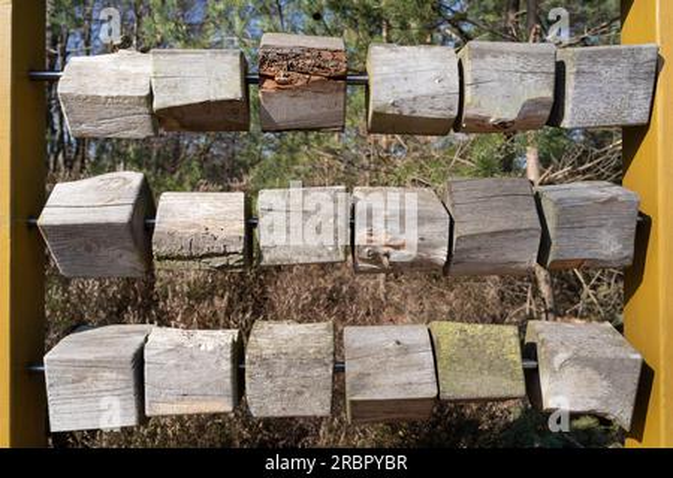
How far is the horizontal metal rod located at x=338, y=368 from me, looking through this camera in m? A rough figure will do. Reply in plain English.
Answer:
The horizontal metal rod located at x=338, y=368 sits about 1.3 metres away.
